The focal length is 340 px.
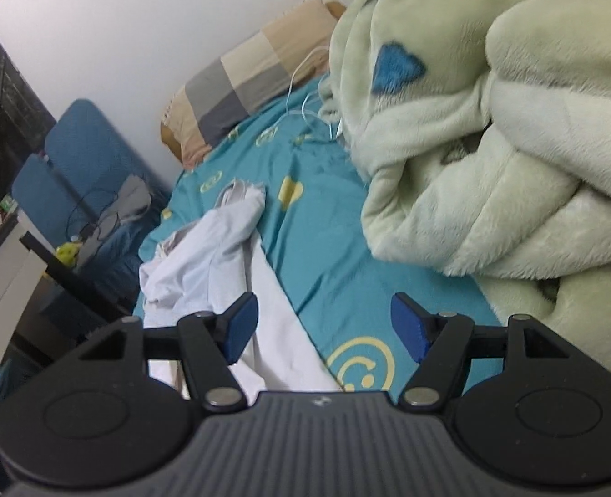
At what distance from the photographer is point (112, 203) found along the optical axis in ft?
4.345

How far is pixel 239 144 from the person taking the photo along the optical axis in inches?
34.96

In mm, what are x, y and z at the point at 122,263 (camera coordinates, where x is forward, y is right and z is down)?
(1144, -691, 66)

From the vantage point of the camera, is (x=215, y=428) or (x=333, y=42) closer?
(x=215, y=428)

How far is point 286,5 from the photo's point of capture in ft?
3.325

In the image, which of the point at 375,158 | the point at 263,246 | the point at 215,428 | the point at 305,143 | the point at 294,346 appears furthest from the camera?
the point at 305,143

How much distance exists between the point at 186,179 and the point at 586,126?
0.954 metres

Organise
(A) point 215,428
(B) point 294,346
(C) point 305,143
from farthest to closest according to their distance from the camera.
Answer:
(C) point 305,143 > (B) point 294,346 > (A) point 215,428

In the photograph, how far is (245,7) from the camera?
1004mm

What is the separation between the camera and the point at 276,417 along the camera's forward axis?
0.055 m

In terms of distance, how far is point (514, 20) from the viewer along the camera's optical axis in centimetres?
13.4

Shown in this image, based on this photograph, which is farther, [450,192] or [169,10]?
[169,10]

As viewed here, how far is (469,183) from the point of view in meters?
0.178

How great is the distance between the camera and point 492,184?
168mm

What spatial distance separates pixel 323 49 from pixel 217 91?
1.192 ft

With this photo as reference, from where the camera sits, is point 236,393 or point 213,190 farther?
point 213,190

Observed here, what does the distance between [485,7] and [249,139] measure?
0.746 meters

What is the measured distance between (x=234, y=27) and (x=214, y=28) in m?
0.076

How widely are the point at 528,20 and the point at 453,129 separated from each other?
0.335 ft

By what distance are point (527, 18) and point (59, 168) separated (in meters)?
1.704

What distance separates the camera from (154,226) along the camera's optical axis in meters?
1.174

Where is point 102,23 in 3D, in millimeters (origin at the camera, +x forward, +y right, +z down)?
(948, -840, -870)

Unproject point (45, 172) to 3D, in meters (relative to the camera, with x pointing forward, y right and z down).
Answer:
(1.198, -1.216, -0.315)
